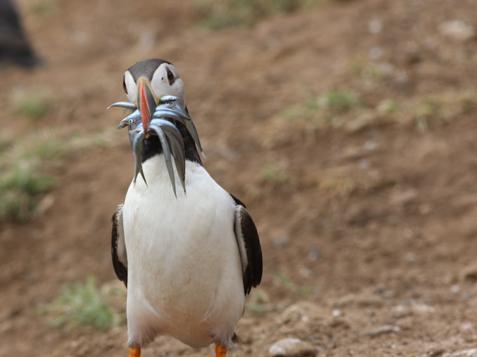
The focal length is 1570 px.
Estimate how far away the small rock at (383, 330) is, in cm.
946.1
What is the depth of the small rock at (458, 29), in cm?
1580.5
